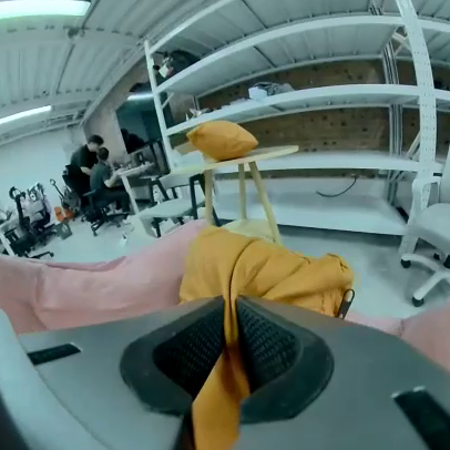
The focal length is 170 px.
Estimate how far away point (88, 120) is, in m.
3.45
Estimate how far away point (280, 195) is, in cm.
169.2
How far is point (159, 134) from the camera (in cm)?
175.8
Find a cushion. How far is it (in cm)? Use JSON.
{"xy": [222, 141], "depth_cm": 45.1}
